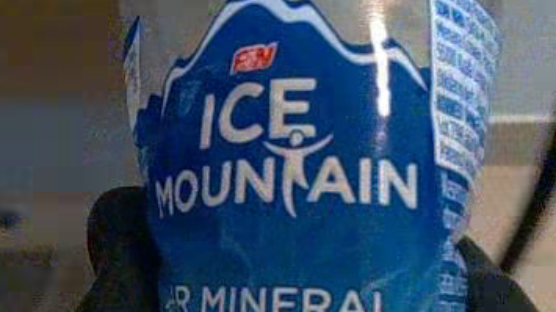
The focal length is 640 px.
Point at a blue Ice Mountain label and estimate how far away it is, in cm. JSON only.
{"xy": [304, 210], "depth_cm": 6.0}
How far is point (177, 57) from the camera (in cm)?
7.0
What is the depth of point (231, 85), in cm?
6.4
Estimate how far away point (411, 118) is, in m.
0.063
